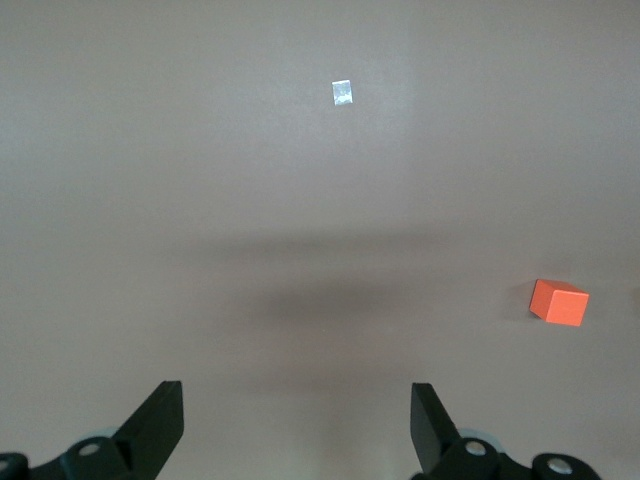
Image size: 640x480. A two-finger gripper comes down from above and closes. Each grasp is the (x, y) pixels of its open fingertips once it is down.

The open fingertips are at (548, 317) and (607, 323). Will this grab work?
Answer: No

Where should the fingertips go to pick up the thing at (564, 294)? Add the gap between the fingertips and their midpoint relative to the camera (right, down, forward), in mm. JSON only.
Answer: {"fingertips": [[528, 313], [580, 283]], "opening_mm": 84, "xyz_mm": [336, 79, 558]}

